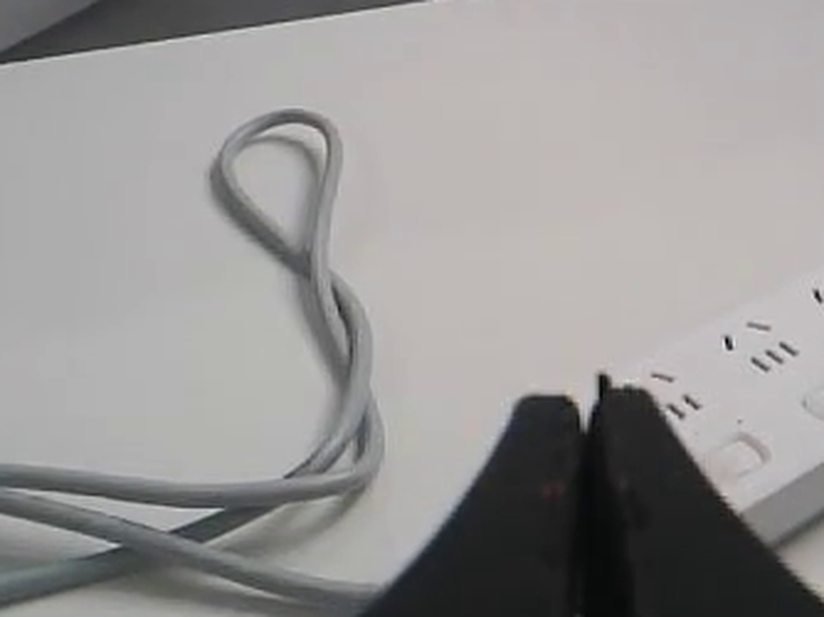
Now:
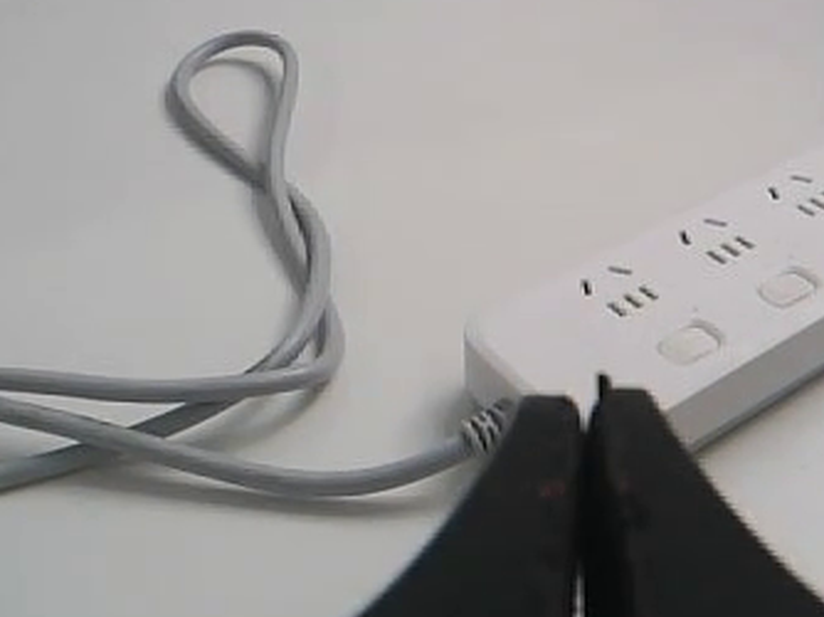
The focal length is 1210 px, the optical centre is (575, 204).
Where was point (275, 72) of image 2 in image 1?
[318, 152]
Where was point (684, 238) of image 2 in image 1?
[728, 342]
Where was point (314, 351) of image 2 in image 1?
[354, 454]
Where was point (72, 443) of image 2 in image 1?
[113, 546]
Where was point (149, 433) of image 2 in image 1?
[188, 538]
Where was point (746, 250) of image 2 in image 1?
[790, 357]
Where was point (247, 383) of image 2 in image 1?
[287, 488]
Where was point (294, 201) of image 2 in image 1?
[337, 291]
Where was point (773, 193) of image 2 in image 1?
[817, 296]
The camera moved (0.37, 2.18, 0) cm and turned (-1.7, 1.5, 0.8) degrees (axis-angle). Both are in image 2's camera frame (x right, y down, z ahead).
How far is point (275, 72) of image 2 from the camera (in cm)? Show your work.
In image 1: (318, 152)
Lens distortion: small
With the camera's turn undone = (318, 152) rotated by (1.7, -1.5, -0.8) degrees = (283, 119)
Parallax in y = 119 - 72 = 47 px
Pixels from centre = 119 - 204 = -85 px
Depth = (focal length · move down - pixels from centre · move ahead) / parallax = (1210 · 2.18 - (-85) · 0) / 47 = (2637.8 - 0) / 47 = 2637.8 / 47 = 56.1 cm
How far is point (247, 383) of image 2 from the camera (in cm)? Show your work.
In image 1: (287, 488)
Lens distortion: small
With the camera's turn undone = (287, 488) rotated by (1.7, -1.5, -0.8) degrees = (259, 456)
Parallax in y = 456 - 383 = 73 px
Pixels from centre = 456 - 204 = 252 px
Depth = (focal length · move down - pixels from centre · move ahead) / parallax = (1210 · 2.18 - 252 · 0) / 73 = (2637.8 - 0) / 73 = 2637.8 / 73 = 36.1 cm
